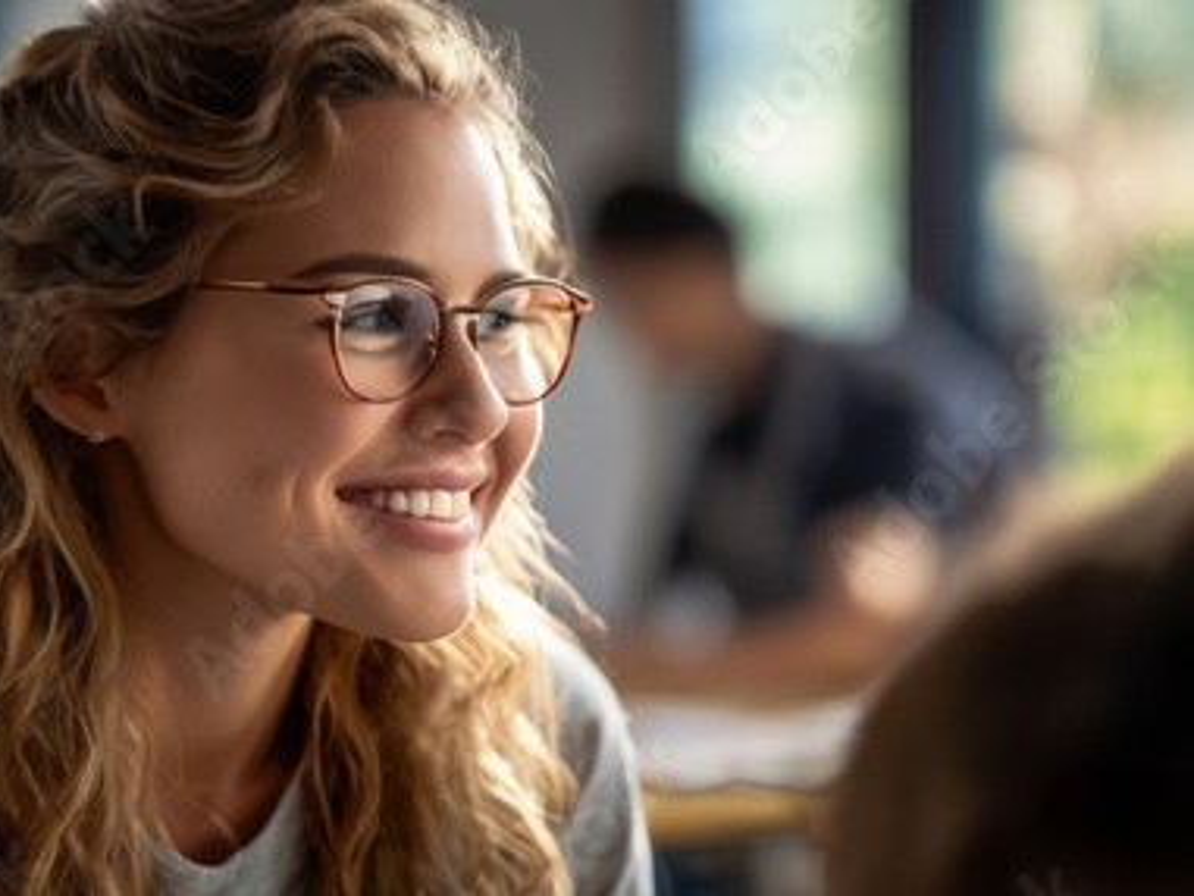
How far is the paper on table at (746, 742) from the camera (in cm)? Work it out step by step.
Endpoints: (631, 731), (857, 726)
True span ≈ 28.4 cm
Span in pixels = sqrt((857 - 631)^2 + (731 - 726)^2) = 226 px
Focal length ≈ 2270 px
Distance = focal length * true span / span in pixels = 2270 * 28.4 / 226 = 285.3 cm
